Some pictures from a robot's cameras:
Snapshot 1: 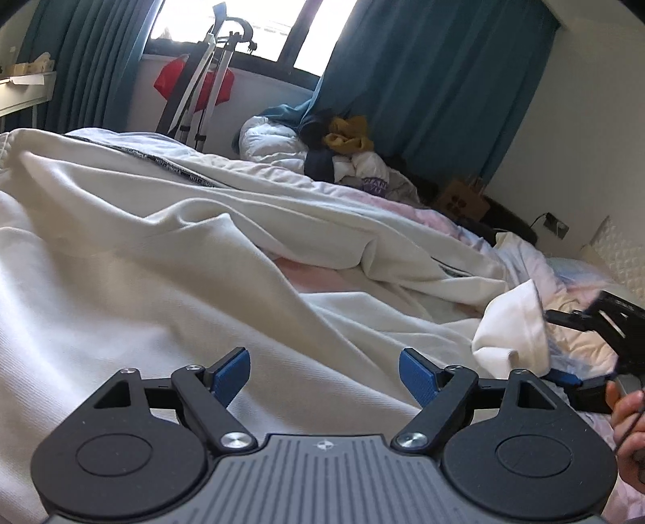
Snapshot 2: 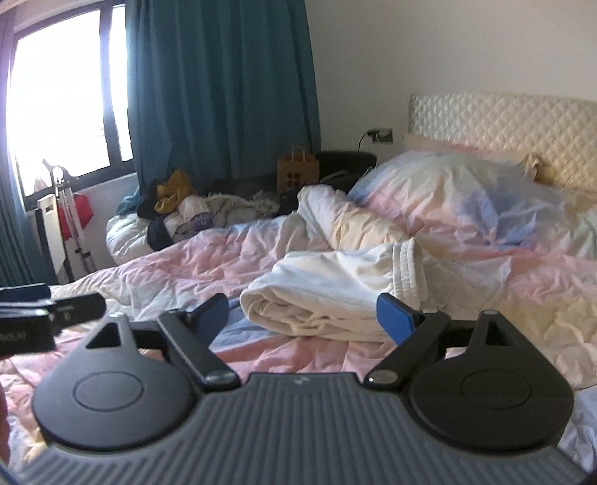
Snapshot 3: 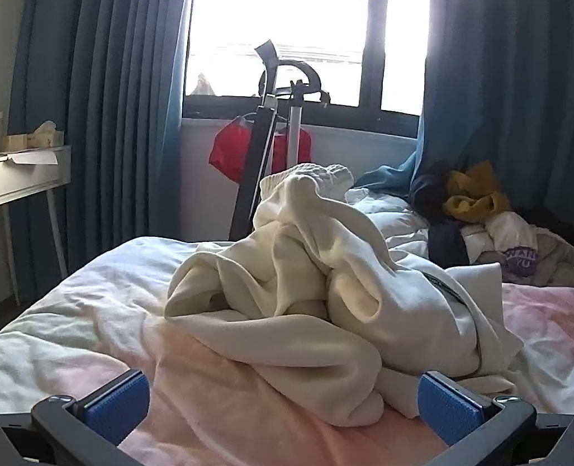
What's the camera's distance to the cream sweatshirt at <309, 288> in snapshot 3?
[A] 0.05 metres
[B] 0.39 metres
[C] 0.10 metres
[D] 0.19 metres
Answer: B
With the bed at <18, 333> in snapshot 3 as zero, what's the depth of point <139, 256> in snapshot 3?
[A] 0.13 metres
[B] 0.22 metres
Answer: B
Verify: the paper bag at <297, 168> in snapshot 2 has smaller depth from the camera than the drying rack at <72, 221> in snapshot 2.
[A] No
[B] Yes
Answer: A
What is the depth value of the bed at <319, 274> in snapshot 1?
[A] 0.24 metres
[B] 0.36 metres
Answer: B
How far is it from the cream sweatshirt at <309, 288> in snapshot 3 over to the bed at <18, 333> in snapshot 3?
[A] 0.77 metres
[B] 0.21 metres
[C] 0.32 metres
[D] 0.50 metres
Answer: C
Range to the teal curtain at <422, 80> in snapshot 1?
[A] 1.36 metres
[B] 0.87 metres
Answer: A
